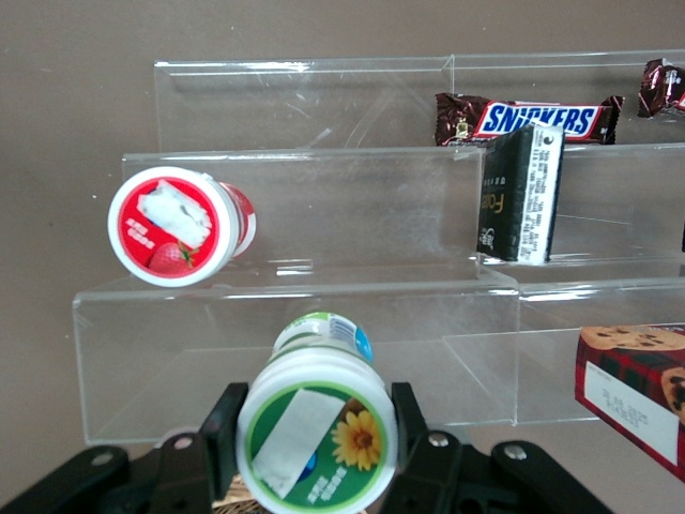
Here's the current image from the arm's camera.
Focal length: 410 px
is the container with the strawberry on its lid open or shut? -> it's shut, with its lid on.
Is it the point at <337, 266> or the point at <623, 110> that's closer to the camera? Tell me briefly. -> It looks like the point at <337, 266> is nearer.
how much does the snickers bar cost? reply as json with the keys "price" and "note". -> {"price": null, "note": "can't tell the price from the photo"}
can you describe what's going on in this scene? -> a black gripper is around a white container with a green, flower-printed lid. behind it is a clear tiered display holding a few packaged items, including a snickers bar, a dark box and a container with a red lid label. a box with cookies pictured on it sits off to the right.
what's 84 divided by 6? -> 84 divided by 6 is 14.
please estimate depth for the red gum at <179, 225>
Measure in centimeters. Tell me briefly. -> 18.2 cm or so.
How far is the point at <476, 373> to the red gum at <179, 225>, in centimeters? Tell me briefly. -> roughly 16.8 cm
Quick one: the green gum at <318, 432> or the point at <476, 373>, which is farther out from the camera? Tell me briefly. -> I think the point at <476, 373>.
